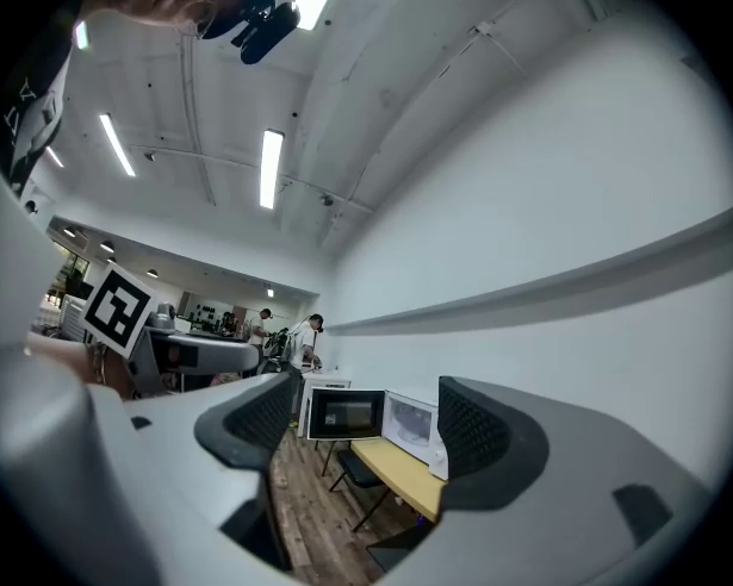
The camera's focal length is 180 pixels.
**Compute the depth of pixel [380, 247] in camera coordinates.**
2.01 metres

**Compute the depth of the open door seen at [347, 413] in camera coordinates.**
0.74 metres

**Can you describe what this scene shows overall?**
A wide fisheye view looks past two gripper jaws with dark textured pads into a white-walled room with a wood-look floor. Ahead, an open white microwave sits on a yellowish table. People stand in the background under long ceiling lights.

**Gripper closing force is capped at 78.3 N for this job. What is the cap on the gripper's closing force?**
78.3 N

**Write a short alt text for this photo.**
A gripper's view of an open microwave on a table in a bright room with people in the background.

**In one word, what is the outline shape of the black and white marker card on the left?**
Square

